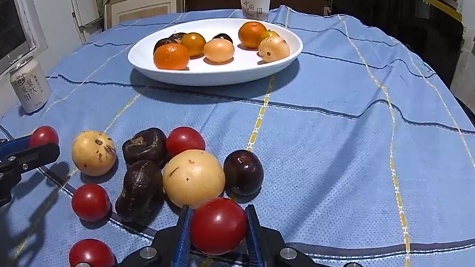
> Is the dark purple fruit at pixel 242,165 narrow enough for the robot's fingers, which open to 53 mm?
Yes.
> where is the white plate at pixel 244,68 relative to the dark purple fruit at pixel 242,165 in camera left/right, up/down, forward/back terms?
Right: 10 mm; up: 95 mm; forward: 64 mm.
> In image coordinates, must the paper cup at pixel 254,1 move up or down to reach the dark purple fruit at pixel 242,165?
Down.
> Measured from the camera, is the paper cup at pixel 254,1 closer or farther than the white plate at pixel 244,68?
Farther.
